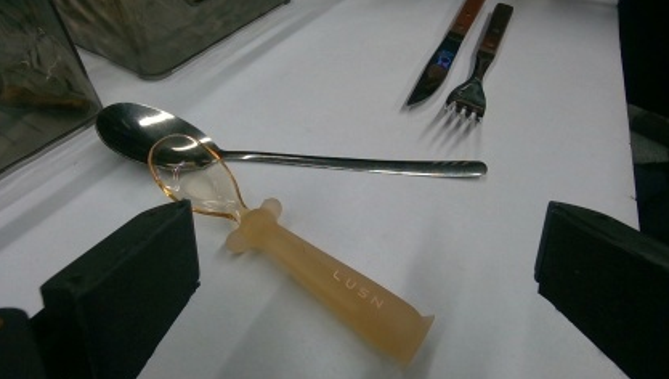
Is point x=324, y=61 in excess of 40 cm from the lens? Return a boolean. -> false
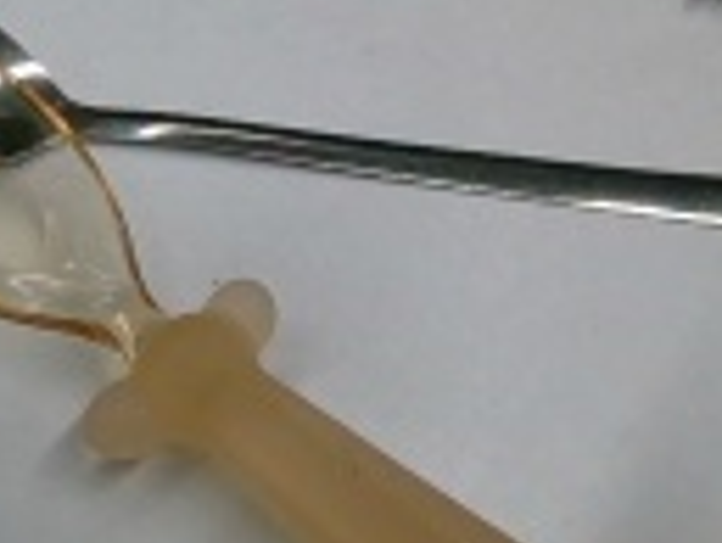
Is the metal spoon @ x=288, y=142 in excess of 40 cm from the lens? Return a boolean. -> false
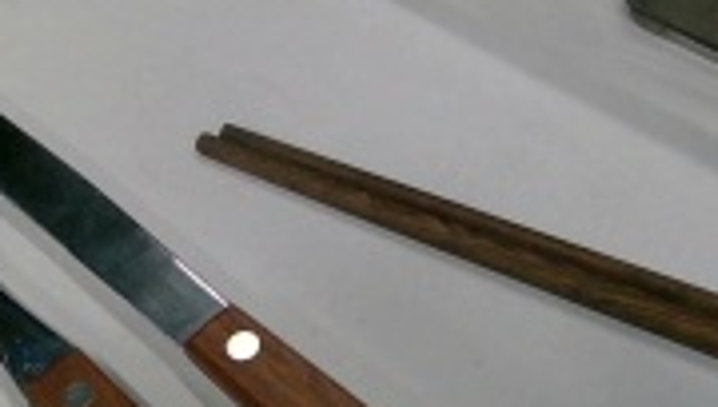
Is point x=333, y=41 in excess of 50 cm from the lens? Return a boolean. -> false
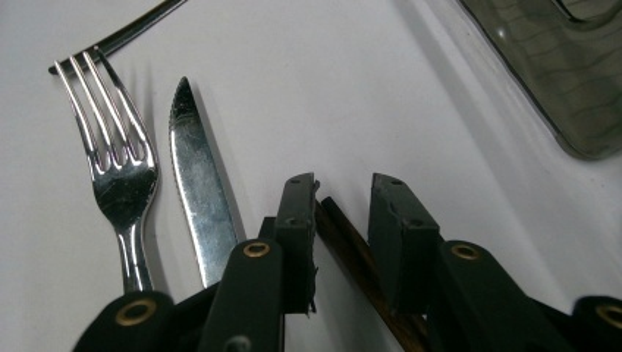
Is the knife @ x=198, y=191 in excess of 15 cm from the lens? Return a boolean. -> false
